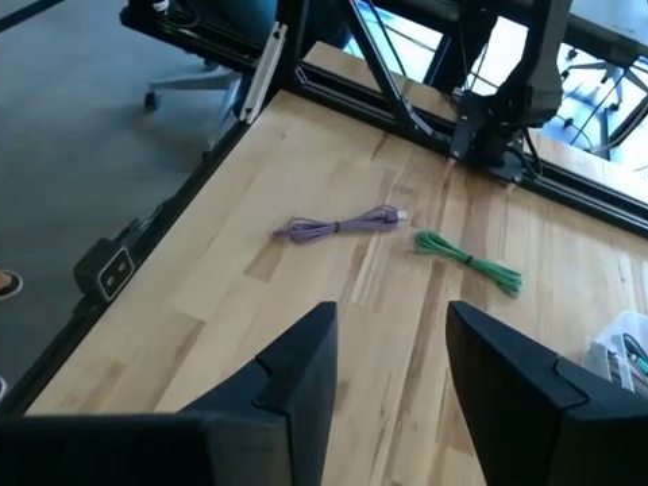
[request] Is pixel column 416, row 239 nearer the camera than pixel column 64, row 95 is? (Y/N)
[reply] Y
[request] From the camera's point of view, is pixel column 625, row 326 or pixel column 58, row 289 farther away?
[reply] pixel column 58, row 289
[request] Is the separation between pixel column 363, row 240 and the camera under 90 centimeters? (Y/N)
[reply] Y
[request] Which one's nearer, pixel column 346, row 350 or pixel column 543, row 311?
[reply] pixel column 346, row 350
